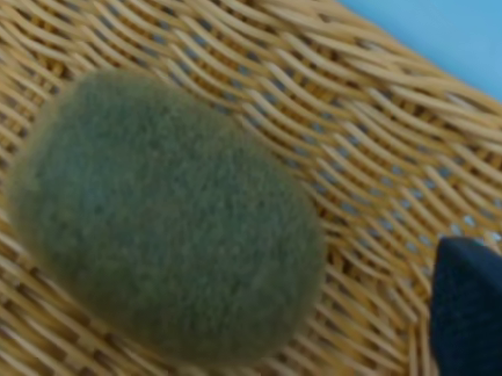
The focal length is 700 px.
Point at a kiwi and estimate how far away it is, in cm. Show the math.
Position in the image: (168, 214)
Edge pixels: (32, 128), (305, 317)
Apparent size = sqrt((305 - 32)**2 + (317 - 128)**2) = 332 px
True size ~ 7.4 cm
Distance from the camera = focal length * true size / apparent size = 700 * 7.4 / 332 = 15.6 cm
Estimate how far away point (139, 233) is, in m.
0.148
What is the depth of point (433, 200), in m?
0.181
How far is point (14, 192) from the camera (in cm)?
15.2
